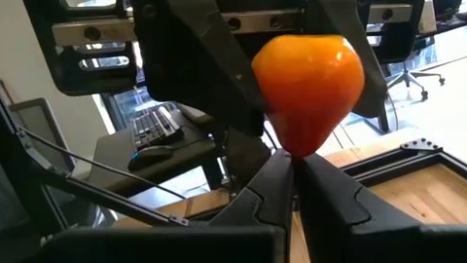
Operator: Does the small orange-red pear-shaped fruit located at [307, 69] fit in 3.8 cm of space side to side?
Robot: yes
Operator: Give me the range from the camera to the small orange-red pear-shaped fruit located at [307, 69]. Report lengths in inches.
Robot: 3.0 in from the camera.
